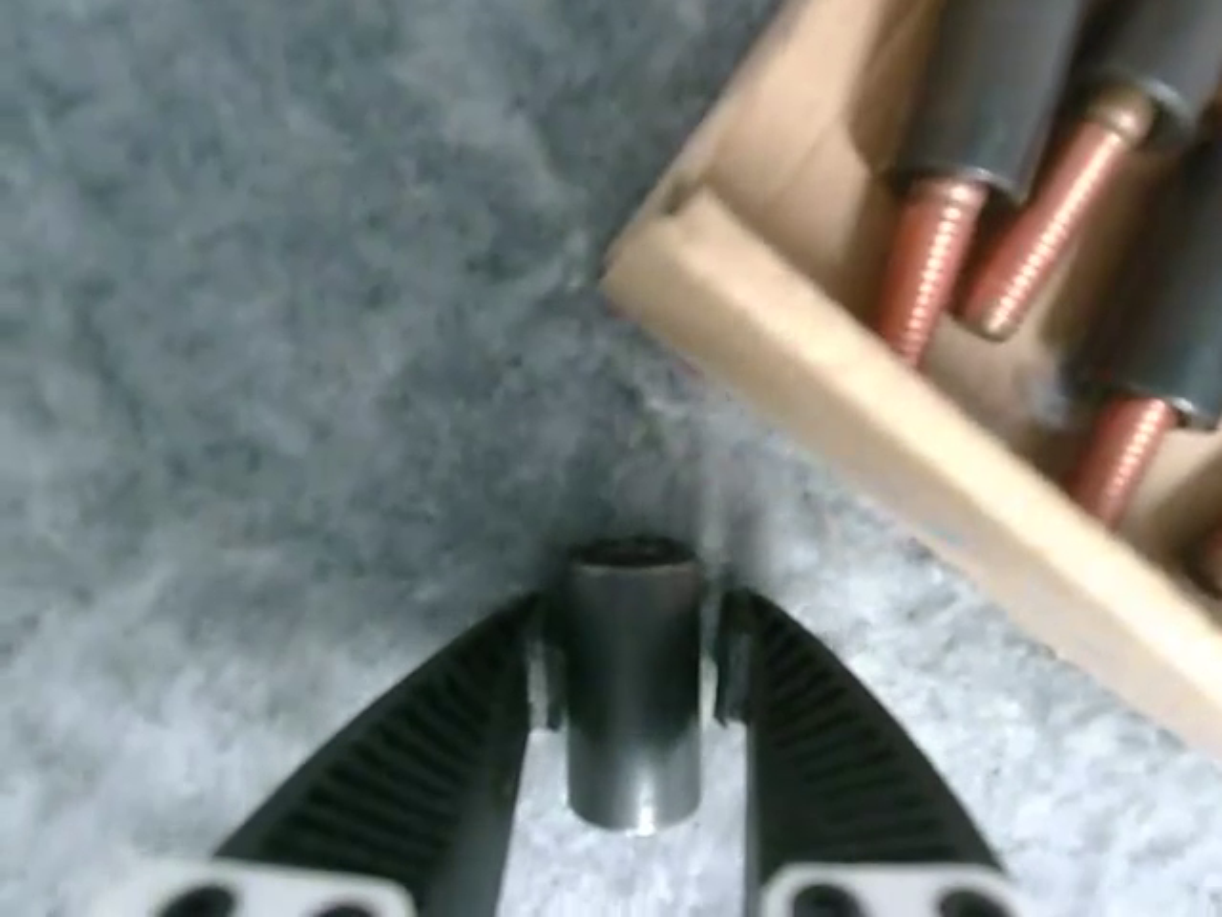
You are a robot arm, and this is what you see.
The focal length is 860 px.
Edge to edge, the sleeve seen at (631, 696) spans 17 mm.
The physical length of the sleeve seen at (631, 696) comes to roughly 35 mm.
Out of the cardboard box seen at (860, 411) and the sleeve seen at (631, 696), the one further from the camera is the sleeve.
